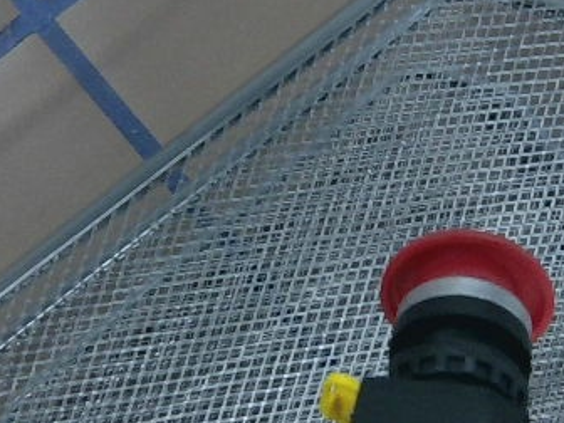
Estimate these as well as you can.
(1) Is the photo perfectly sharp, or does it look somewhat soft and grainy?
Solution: Somewhat soft and grainy
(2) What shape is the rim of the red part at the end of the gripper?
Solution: The rim of the red part is round.
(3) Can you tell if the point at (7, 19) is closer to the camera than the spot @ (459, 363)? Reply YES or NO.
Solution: NO
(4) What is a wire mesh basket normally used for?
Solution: It is normally used for holding or storing items.
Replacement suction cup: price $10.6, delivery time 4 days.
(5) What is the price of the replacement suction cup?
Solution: $10.6
